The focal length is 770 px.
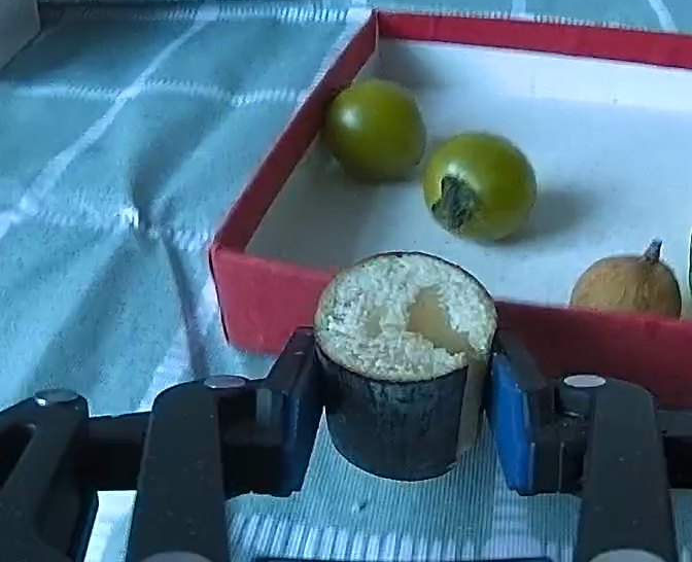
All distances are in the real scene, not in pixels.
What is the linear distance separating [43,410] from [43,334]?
0.417 ft

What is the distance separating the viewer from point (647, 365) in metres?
0.169

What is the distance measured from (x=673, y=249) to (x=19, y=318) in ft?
0.676

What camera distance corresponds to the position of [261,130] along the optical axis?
307mm

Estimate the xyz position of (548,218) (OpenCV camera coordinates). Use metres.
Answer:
(0.067, -0.020, 0.250)

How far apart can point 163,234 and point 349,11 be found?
0.216 metres

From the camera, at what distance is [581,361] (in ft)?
0.566

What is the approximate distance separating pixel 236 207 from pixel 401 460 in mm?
95

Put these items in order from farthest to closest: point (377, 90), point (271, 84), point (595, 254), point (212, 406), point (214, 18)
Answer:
point (214, 18) > point (271, 84) > point (377, 90) > point (595, 254) > point (212, 406)

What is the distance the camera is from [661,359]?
16.7 cm

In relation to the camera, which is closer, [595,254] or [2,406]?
[2,406]

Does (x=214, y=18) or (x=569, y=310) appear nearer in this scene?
(x=569, y=310)

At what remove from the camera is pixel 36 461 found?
8.2cm

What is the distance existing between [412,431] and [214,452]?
0.051 metres

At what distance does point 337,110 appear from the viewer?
0.259 m

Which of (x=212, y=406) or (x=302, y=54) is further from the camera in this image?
(x=302, y=54)

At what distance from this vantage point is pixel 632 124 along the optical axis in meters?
0.296

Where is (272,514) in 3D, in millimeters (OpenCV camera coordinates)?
(-17, 53, 169)

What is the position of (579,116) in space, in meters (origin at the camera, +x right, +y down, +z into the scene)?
(0.096, -0.067, 0.303)

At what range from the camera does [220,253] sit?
18.9 centimetres

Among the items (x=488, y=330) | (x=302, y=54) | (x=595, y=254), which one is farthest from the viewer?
(x=302, y=54)

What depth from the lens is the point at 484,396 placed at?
13.4 centimetres

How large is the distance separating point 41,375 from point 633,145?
227 mm
